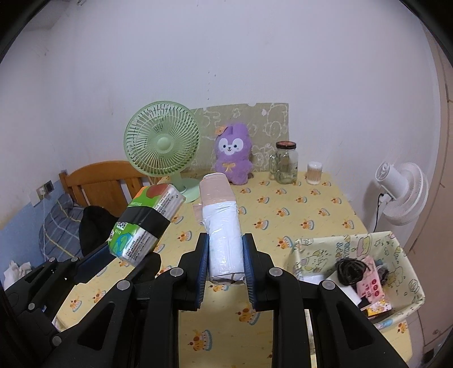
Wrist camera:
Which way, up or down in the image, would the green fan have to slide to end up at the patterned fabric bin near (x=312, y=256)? down
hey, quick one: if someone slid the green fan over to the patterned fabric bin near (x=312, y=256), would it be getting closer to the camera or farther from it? closer
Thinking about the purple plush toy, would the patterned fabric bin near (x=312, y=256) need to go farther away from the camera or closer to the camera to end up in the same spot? farther
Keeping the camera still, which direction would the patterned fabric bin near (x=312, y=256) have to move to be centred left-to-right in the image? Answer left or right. left
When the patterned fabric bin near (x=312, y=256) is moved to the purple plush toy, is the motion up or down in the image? up
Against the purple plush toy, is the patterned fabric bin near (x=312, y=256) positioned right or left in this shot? right
